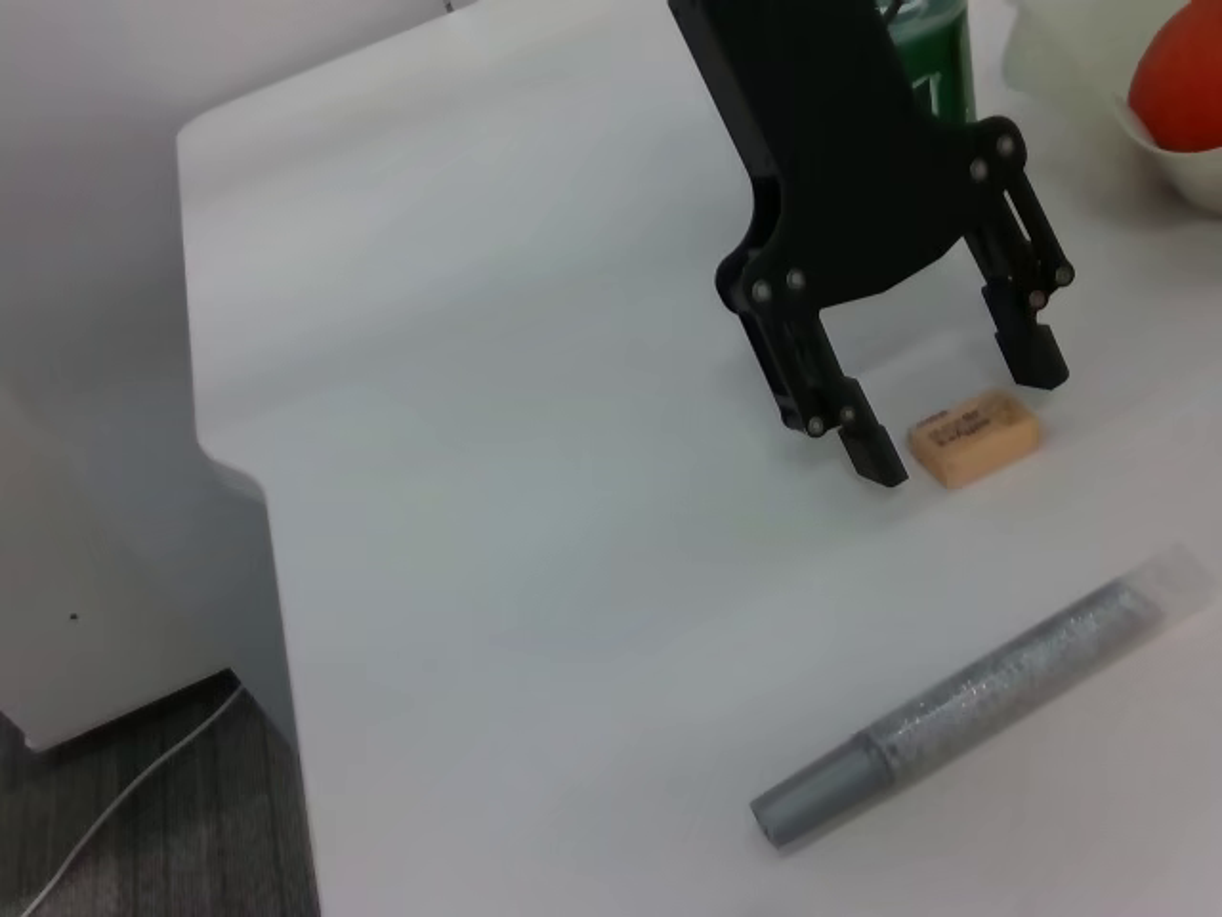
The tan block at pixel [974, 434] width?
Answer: 23 mm
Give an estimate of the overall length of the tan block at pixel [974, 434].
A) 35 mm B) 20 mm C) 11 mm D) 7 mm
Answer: A
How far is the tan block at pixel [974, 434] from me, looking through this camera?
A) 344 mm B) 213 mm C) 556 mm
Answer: A
